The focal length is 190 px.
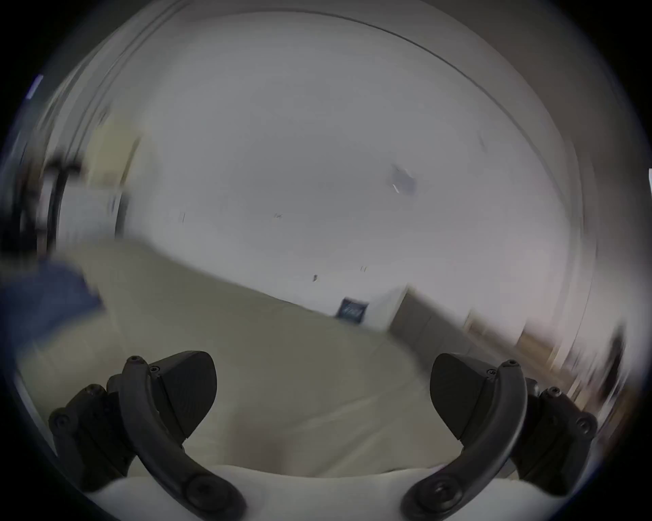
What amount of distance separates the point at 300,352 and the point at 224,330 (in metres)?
0.286

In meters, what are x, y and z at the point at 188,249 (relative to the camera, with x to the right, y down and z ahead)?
(-0.894, -0.073, 1.048)

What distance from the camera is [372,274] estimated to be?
1.224 m

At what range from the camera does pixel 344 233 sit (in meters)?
1.160

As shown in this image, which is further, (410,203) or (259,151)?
(410,203)

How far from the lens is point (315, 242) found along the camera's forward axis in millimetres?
1147

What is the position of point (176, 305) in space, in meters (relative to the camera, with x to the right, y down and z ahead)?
(-0.532, 0.160, 0.543)

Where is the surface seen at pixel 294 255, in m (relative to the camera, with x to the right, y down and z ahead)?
(-0.188, -0.031, 1.144)

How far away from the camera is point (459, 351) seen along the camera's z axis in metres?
0.582

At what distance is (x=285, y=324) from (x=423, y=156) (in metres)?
1.390

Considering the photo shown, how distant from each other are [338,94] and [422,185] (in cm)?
85.5

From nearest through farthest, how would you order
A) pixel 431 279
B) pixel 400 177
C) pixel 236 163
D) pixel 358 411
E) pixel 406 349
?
pixel 358 411 < pixel 406 349 < pixel 236 163 < pixel 400 177 < pixel 431 279

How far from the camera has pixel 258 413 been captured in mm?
340

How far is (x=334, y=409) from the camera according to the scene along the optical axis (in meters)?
0.445

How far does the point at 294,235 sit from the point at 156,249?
0.895 metres

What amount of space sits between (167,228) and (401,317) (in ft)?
5.339

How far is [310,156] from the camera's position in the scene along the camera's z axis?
1.056 metres

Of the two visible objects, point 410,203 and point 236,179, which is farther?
point 410,203

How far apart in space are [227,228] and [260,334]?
71.5cm

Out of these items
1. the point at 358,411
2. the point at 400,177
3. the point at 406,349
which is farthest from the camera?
the point at 400,177

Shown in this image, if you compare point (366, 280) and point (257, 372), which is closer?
point (257, 372)

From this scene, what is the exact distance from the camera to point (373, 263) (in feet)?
3.978

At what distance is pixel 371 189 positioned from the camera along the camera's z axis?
1.134 metres
